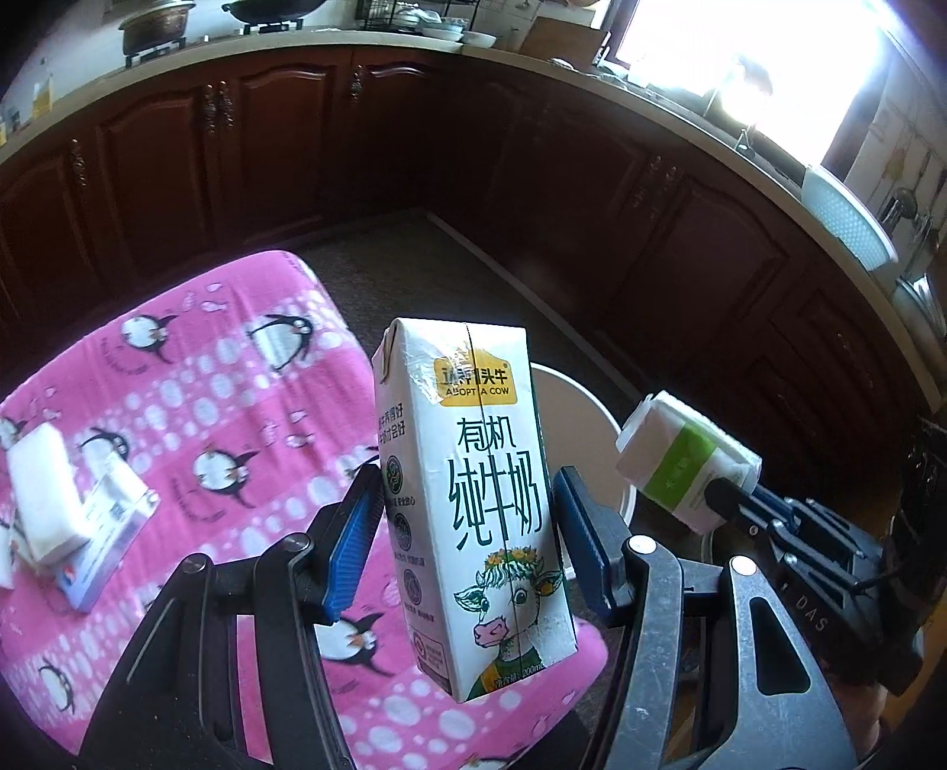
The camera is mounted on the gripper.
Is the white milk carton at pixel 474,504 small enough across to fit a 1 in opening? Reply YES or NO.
NO
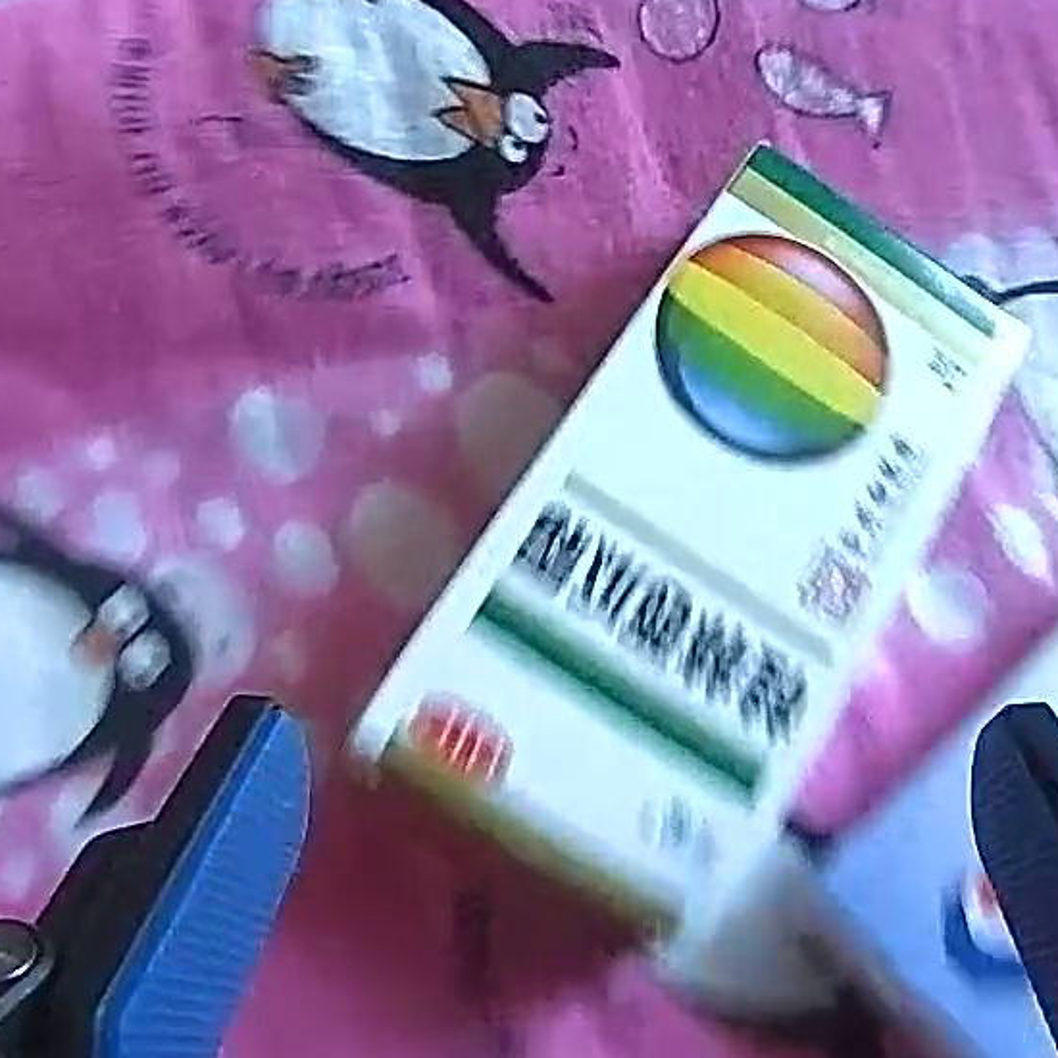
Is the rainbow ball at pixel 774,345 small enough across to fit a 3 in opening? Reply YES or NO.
YES
